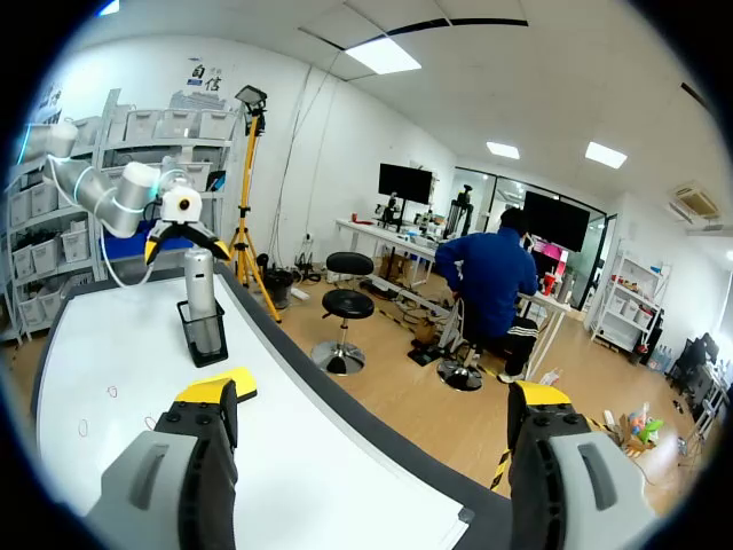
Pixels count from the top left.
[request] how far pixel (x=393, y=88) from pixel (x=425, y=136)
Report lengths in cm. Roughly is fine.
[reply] 179 cm.
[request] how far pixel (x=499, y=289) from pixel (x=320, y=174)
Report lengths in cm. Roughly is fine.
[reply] 256 cm.
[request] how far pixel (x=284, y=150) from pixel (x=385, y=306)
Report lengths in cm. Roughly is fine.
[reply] 211 cm.
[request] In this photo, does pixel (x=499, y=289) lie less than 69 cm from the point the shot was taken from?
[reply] No.
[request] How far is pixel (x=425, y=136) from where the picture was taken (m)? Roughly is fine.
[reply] 4.12 m.
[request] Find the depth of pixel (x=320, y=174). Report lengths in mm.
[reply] 2839 mm.
